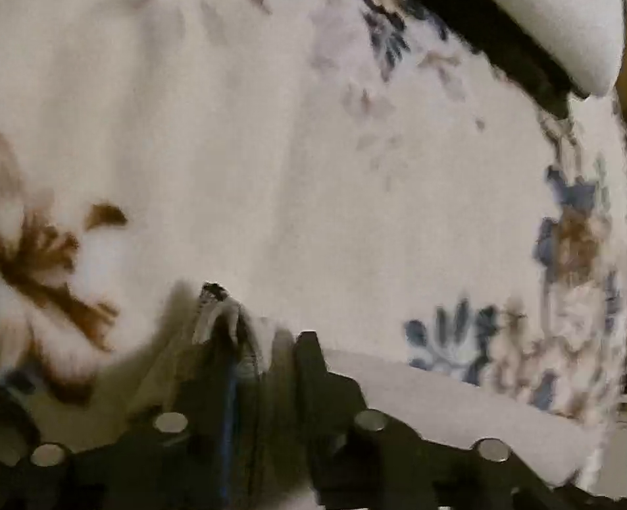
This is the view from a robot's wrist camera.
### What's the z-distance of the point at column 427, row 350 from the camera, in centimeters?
about 19.7 centimeters

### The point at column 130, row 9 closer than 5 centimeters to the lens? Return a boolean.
false

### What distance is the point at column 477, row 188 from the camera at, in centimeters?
about 23.2 centimeters

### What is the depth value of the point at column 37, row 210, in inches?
about 4.1 inches

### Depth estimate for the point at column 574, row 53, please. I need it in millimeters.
about 240 millimeters

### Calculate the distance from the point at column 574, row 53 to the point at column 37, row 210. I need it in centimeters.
about 35.0 centimeters

